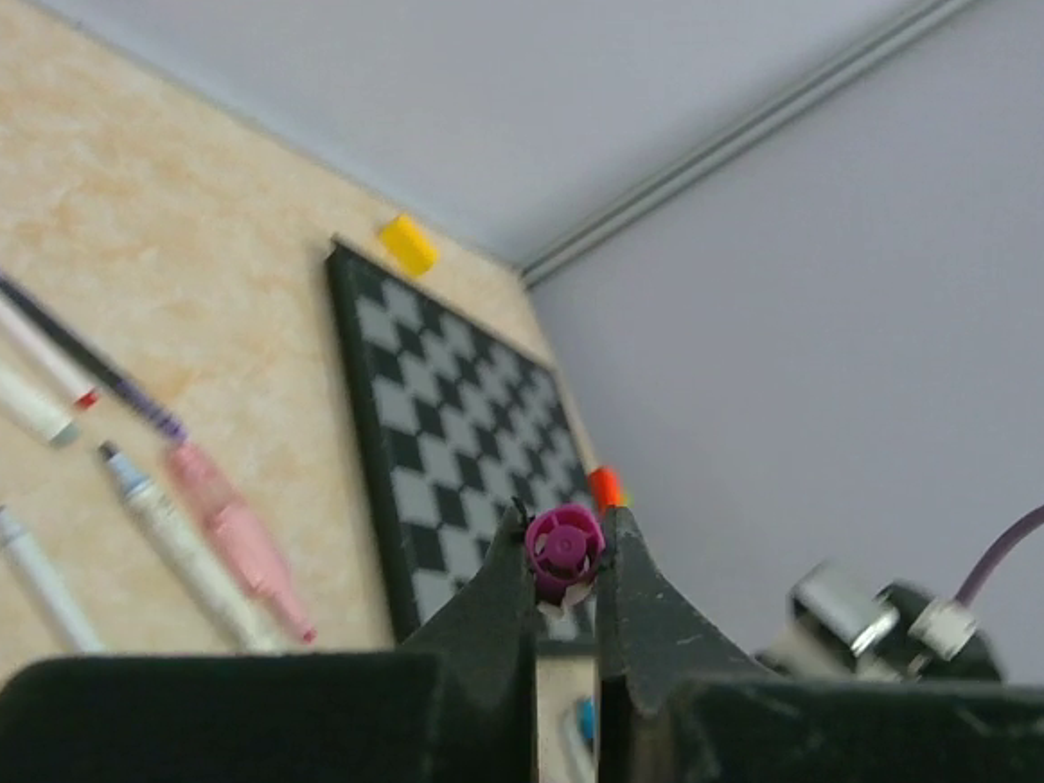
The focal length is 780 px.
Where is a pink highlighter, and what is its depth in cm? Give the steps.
Pixel: (236, 534)
Opposite edges: (171, 447), (313, 637)
Apparent span = √((313 - 171)² + (637 - 447)²) = 237 px
Physical span ≈ 11.8 cm
Depth = focal length × physical span / apparent span = 780 × 11.8 / 237 = 38.8 cm
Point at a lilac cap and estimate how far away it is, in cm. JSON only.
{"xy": [565, 537], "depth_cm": 12.7}
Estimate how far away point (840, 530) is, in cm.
81.7
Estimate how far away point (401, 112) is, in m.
0.67
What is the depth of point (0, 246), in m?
0.36
